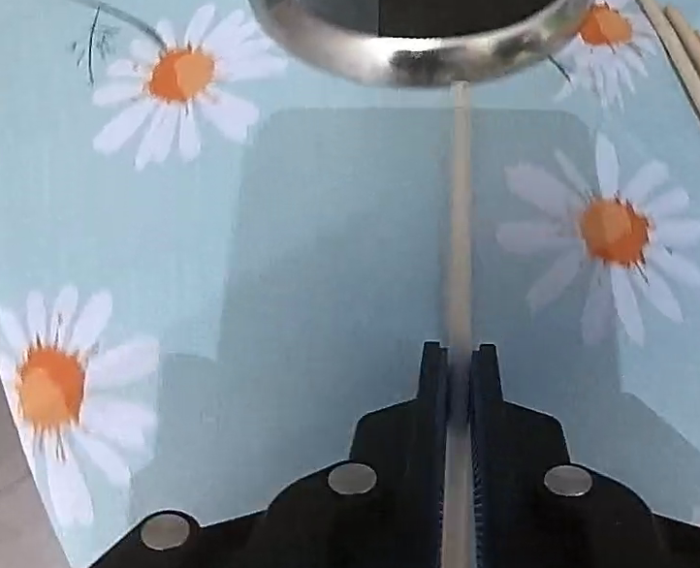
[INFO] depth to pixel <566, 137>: 0.152 meters
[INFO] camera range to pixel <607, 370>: 0.128 meters
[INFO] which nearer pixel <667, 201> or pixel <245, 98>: pixel <667, 201>
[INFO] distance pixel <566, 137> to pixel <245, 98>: 0.092 meters
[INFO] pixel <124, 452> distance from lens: 0.131 meters
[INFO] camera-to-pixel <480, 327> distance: 0.135 meters
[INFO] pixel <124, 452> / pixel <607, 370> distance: 0.114 meters
